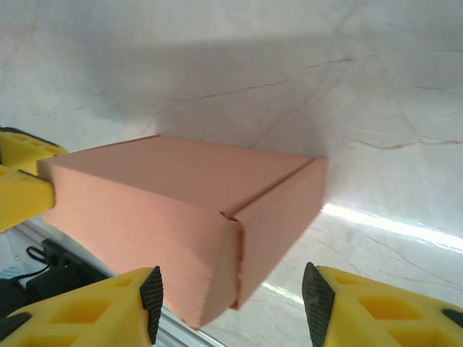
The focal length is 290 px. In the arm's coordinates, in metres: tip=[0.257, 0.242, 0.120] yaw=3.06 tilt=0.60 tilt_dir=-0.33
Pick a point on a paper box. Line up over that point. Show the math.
Paper box: at (210, 212)
Where the gripper would land: (253, 259)
Error right in the picture ≈ -0.012 m
Error up in the picture ≈ 0.019 m
Picture right, in the arm's axes = (cos(yaw), sin(yaw)) = (cos(3.06), sin(3.06)) = (-0.997, 0.082)
Picture up, in the arm's axes = (-sin(yaw), cos(yaw)) = (-0.082, -0.997)
Move = error right · picture right + error up · picture up = -0.012 · (-0.997, 0.082) + 0.019 · (-0.082, -0.997) = (0.010, -0.020) m
New position = tip + move = (0.257, 0.242) + (0.010, -0.020) = (0.267, 0.222) m
Distance to move = √(0.010² + (-0.020)²) = 0.022 m
Already lined up (within 0.02 m)? 0.022 ≥ 0.02, so no
